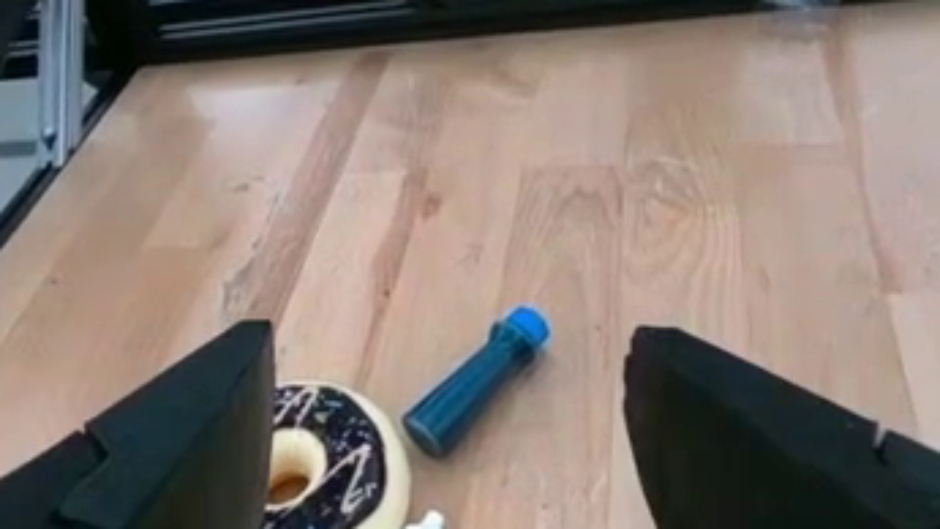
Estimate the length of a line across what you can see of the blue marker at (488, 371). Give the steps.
Actual size ≈ 6.7 cm
Opposite edges: (416, 444), (544, 317)
Apparent size = √((544 − 416)² + (444 − 317)²) = 180 px
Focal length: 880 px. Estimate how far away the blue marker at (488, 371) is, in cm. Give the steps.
Distance = focal length × actual size ÷ apparent size = 880 × 6.7 ÷ 180 = 32.8 cm
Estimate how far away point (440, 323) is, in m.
0.36
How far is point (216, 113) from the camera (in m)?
0.53
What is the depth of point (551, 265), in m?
0.37
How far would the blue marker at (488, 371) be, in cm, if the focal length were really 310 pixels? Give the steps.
Distance = focal length × actual size ÷ apparent size = 310 × 6.7 ÷ 180 = 11.5 cm
